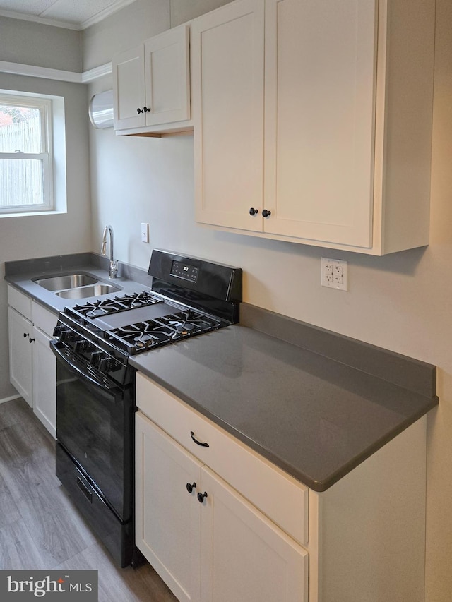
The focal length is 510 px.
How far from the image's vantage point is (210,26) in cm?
180

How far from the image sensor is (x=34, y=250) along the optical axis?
133 inches

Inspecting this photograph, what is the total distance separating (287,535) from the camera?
4.18 feet

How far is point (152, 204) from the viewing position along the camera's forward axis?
2.86 m

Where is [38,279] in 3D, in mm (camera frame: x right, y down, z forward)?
(-1196, -135, 3234)

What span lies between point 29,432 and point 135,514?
4.54 feet

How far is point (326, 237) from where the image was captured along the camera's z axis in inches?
59.0

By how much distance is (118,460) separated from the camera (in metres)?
1.96

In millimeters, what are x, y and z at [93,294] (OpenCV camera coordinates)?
(-829, -40, 3174)

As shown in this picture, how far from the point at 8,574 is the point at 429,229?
80.0 inches

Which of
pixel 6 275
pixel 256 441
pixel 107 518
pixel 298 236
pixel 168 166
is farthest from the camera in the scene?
pixel 6 275

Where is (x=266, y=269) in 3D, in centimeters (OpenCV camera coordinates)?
(17, -13, 213)

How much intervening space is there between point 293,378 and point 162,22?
191cm

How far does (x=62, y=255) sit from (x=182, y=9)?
1810 millimetres

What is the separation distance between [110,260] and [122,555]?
184 cm

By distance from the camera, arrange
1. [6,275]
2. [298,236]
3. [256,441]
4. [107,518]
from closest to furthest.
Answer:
[256,441] → [298,236] → [107,518] → [6,275]

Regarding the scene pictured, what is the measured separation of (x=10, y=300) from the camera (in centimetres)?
327

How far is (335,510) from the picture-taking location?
1.23 m

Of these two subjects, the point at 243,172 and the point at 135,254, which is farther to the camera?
the point at 135,254

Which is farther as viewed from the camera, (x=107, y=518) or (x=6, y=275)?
(x=6, y=275)

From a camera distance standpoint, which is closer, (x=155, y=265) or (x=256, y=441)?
(x=256, y=441)

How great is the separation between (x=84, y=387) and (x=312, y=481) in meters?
1.28

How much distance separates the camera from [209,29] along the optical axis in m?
1.81
